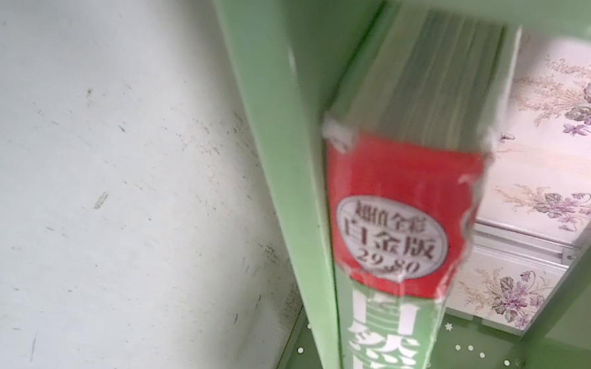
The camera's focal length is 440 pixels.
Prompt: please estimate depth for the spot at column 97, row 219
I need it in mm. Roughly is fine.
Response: around 219 mm

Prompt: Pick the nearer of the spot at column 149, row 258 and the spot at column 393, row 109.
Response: the spot at column 393, row 109

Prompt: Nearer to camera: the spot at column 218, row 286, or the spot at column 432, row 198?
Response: the spot at column 432, row 198

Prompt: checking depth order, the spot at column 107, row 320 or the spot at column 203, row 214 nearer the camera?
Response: the spot at column 107, row 320

